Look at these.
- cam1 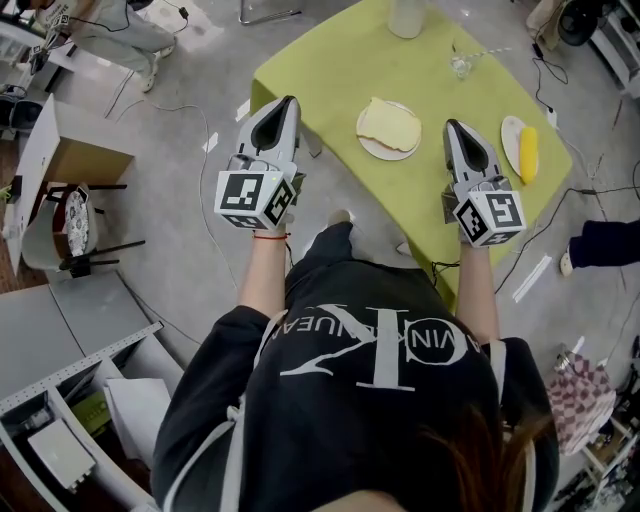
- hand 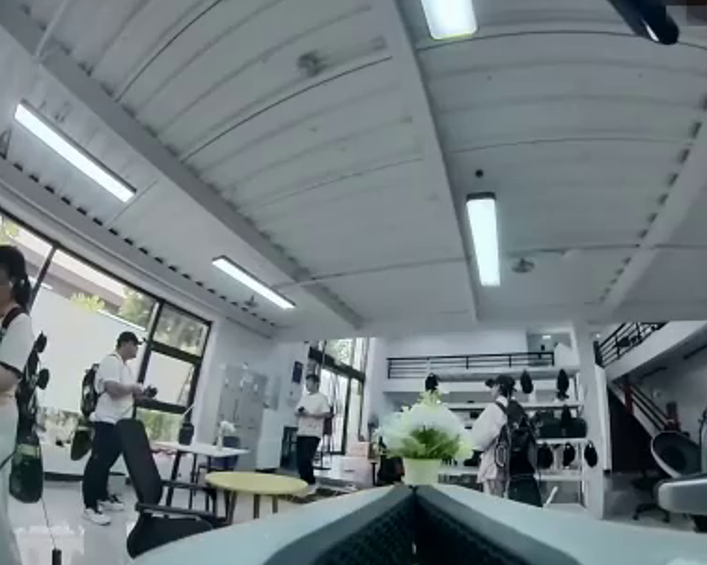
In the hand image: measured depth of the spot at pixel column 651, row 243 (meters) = 1.82
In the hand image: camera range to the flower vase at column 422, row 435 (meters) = 0.41
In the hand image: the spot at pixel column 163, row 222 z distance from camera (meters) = 3.06
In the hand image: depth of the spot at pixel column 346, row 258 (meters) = 3.27
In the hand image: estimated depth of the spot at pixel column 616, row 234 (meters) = 2.04
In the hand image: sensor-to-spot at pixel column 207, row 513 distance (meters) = 0.92
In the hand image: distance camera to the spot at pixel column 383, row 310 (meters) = 4.35
